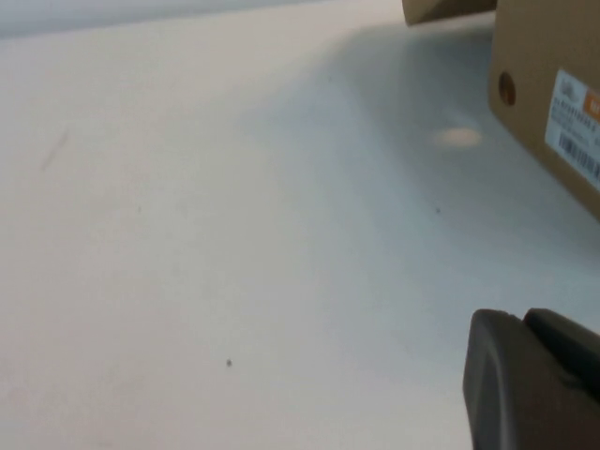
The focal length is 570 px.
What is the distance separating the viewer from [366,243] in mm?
358

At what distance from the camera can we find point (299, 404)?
0.894 feet

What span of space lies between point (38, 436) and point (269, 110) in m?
0.33

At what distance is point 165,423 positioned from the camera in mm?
271

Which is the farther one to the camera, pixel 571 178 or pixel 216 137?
pixel 216 137

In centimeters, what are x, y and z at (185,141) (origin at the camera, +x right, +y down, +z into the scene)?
(-9.4, -8.2, 47.9)

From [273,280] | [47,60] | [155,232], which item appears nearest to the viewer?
[273,280]

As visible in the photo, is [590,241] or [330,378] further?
[590,241]

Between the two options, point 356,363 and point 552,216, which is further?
point 552,216

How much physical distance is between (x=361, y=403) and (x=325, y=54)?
42.1 cm

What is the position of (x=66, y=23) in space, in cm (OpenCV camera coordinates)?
(-28.9, -26.9, 71.9)

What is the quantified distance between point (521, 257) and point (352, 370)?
0.13m

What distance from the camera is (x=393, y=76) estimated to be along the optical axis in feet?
1.77

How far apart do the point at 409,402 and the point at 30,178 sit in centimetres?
34.2

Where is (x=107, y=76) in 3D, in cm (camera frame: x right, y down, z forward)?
(-19.7, -16.8, 59.5)

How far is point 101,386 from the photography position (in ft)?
0.95

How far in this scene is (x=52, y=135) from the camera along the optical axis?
50.3 centimetres

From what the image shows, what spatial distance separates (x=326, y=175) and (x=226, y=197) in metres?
0.08

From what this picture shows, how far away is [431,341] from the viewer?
0.969 feet

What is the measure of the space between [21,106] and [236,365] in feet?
1.31

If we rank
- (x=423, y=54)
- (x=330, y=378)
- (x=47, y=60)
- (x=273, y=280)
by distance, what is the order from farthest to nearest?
(x=47, y=60) → (x=423, y=54) → (x=273, y=280) → (x=330, y=378)

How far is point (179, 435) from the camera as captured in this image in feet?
0.87

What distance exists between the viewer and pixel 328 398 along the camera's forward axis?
10.77 inches
